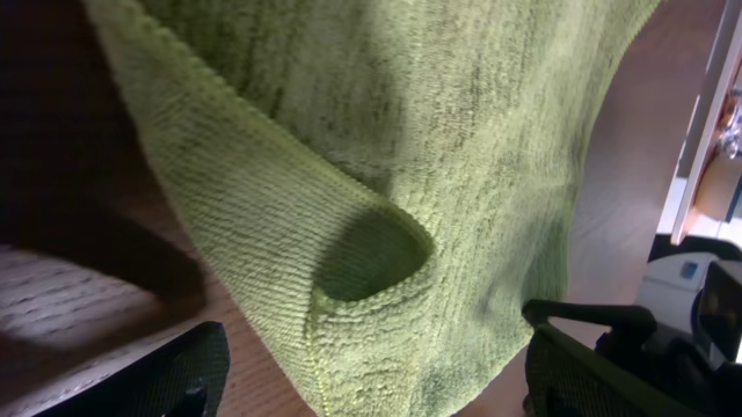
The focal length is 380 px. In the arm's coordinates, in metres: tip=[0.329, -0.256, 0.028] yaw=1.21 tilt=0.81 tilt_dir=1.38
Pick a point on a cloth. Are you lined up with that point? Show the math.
Cloth: pixel (364, 127)
Spot straight below the gripper: (329, 316)
Gap right in the picture ≈ 0.033 m
Gap up in the picture ≈ 0.048 m
Picture right, in the arm's axes = (cos(yaw), sin(yaw)) = (cos(1.21), sin(1.21)) = (0.353, 0.936)
Picture up, in the arm's axes = (-sin(yaw), cos(yaw)) = (-0.936, 0.353)
Move = gap right * picture right + gap up * picture up = 0.033 * (0.353, 0.936) + 0.048 * (-0.936, 0.353) = (-0.033, 0.048) m
Goal = tip + move = (0.329, -0.256) + (-0.033, 0.048) = (0.296, -0.208) m
Length of the move = sqrt((-0.033)^2 + 0.048^2) = 0.058 m
Lined up (within 0.02 m)? 0.058 >= 0.02, so no
